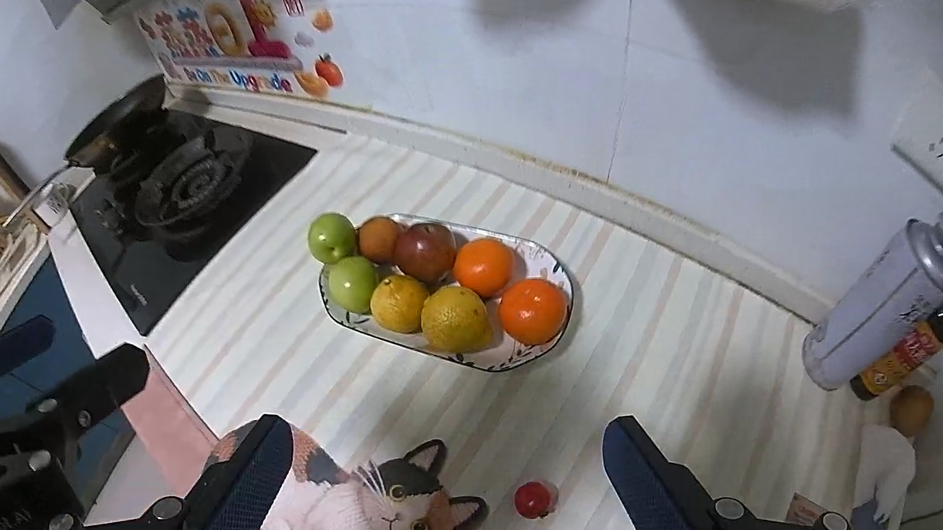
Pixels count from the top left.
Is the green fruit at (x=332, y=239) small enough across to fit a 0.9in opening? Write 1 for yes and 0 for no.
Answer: 0
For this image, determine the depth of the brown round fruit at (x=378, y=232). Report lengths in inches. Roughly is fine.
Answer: 17in
